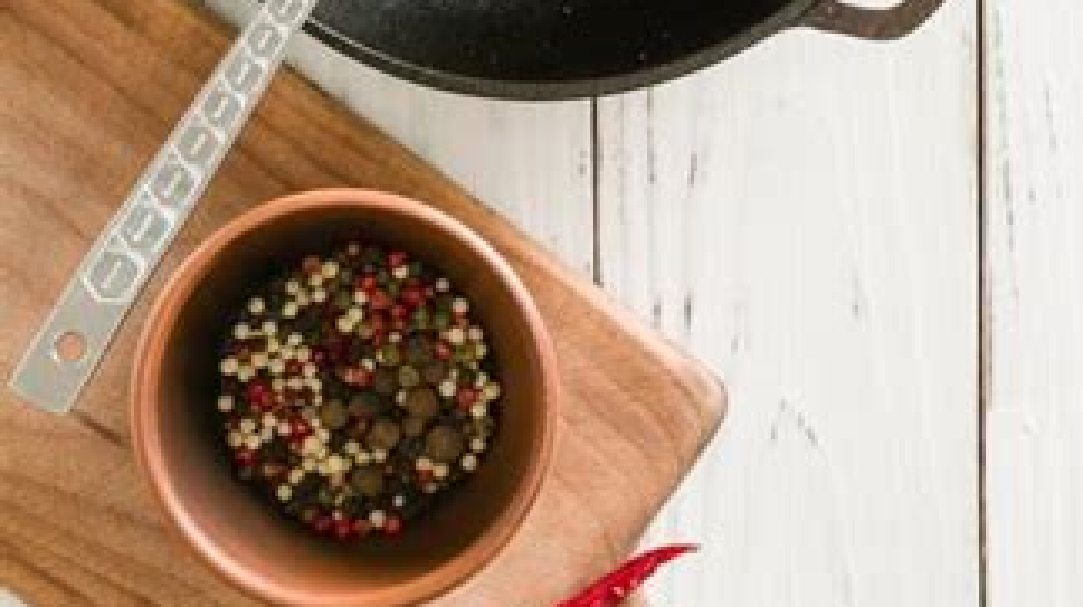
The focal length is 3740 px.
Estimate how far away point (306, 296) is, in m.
1.029
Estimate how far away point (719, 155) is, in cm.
108.6
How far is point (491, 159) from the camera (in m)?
1.078
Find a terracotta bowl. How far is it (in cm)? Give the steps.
Location: (239, 508)
Edge pixels: (155, 303), (518, 524)
Span in pixels = sqrt((518 - 155)**2 + (524 - 303)**2) = 425 px
Actual span ~ 11.5 cm
Distance from the camera = focal length * actual span / span in pixels = 3740 * 11.5 / 425 = 101.2 cm
